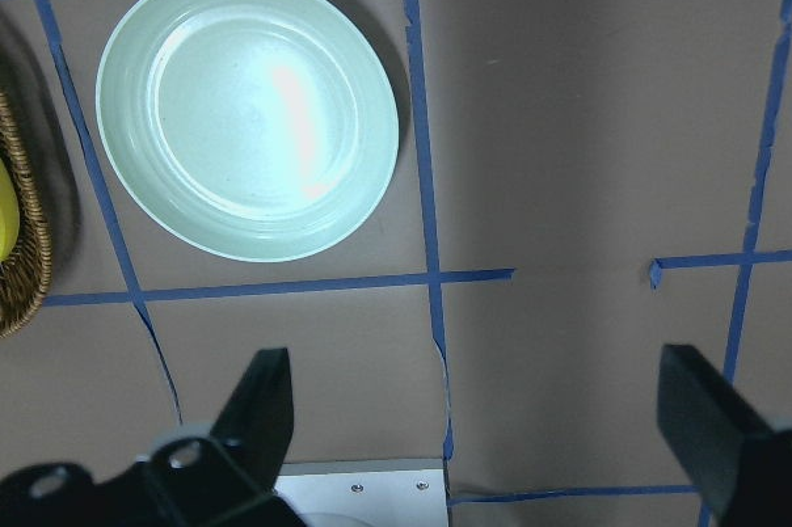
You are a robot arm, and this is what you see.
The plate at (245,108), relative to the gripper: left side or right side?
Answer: Left
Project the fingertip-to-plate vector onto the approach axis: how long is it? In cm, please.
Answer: Approx. 26.6 centimetres
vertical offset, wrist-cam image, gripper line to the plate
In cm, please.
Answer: 5.4 centimetres up
